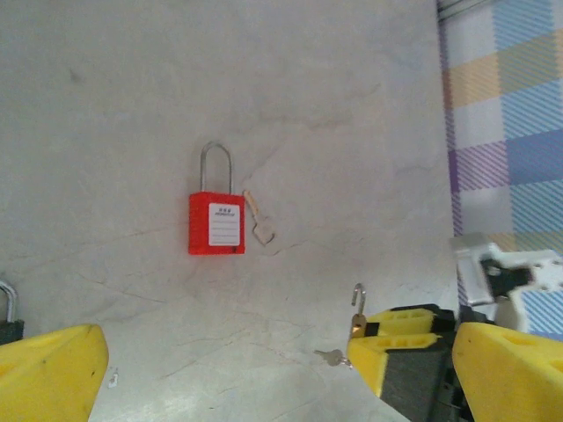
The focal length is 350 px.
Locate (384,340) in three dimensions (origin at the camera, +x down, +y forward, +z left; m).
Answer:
(0.092, 0.246, -0.078)

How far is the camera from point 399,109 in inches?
20.23

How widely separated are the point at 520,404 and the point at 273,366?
10.00 inches

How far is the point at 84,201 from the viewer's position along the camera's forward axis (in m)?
0.21

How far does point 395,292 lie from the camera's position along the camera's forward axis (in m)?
0.46

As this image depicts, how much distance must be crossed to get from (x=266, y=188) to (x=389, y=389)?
0.601 feet

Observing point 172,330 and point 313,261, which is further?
point 313,261

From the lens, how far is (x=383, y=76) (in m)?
0.49

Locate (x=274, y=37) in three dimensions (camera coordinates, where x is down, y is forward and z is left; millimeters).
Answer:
(-171, 336, 2)

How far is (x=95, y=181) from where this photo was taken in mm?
213

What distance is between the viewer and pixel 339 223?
1.262ft

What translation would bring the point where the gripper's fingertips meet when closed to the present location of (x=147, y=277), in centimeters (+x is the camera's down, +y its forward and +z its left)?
(0.8, 13.8, 8.7)

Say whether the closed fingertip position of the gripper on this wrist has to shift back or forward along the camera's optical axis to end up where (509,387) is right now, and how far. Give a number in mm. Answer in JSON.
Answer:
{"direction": "back", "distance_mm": 20}

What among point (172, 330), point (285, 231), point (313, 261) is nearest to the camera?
point (172, 330)

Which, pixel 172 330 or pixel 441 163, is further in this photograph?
pixel 441 163

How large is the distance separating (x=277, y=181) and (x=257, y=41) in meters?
0.13

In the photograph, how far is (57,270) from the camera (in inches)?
7.68

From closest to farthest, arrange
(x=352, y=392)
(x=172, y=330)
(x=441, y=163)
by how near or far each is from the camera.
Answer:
(x=172, y=330)
(x=352, y=392)
(x=441, y=163)

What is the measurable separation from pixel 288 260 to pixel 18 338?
20.8 cm

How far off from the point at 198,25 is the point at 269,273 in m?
0.21

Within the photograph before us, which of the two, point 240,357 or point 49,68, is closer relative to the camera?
point 49,68

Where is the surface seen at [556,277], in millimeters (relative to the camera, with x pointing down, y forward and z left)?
(35, 184, -151)

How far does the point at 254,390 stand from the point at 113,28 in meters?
0.29

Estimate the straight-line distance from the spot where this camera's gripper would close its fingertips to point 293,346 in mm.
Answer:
244

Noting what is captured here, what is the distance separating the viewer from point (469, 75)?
0.70 m

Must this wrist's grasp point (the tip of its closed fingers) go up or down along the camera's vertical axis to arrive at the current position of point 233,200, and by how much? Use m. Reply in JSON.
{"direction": "up", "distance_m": 0.044}

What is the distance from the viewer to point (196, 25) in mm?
275
